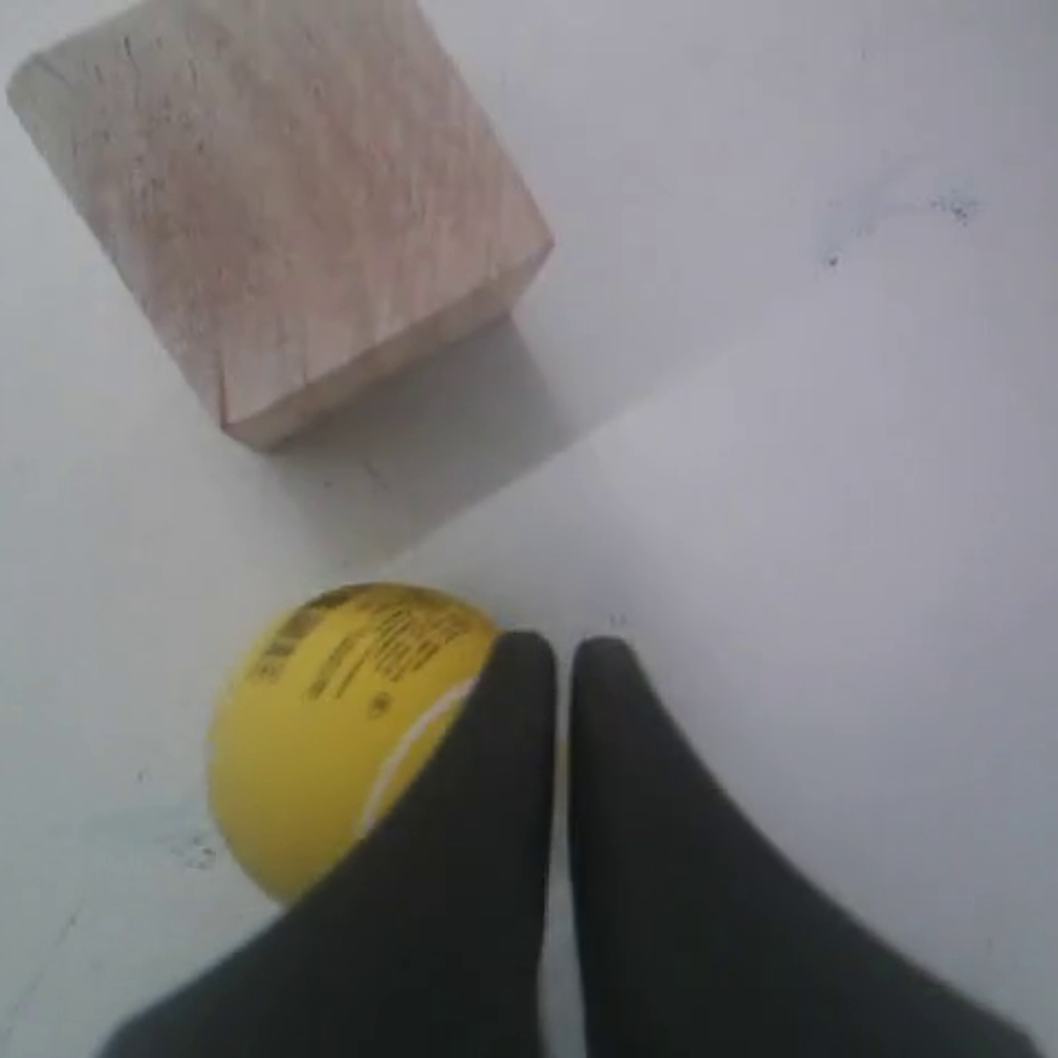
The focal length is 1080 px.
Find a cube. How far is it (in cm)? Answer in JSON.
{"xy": [276, 199], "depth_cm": 16.9}
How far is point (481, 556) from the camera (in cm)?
23.0
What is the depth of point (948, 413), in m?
0.25
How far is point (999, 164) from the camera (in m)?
0.26
